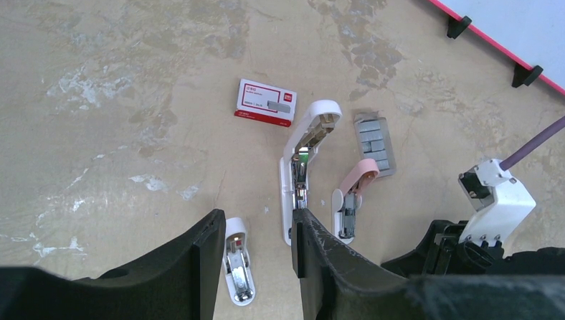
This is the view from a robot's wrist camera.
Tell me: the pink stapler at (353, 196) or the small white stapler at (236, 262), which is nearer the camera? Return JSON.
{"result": "small white stapler"}
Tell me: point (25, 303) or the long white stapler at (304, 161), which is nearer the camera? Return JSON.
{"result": "point (25, 303)"}
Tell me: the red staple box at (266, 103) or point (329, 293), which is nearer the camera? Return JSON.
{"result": "point (329, 293)"}
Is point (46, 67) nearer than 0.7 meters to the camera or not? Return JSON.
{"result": true}
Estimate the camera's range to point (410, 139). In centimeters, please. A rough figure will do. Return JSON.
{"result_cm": 43}
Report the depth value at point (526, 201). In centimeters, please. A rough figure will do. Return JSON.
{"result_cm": 27}
